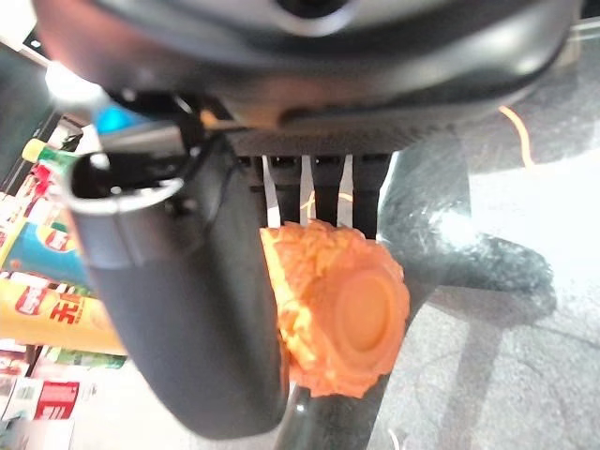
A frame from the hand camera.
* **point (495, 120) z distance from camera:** 21.1cm
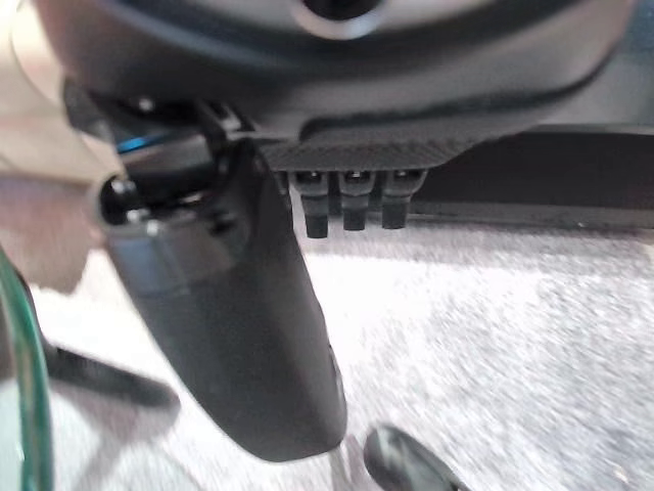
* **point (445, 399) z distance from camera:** 40.9cm
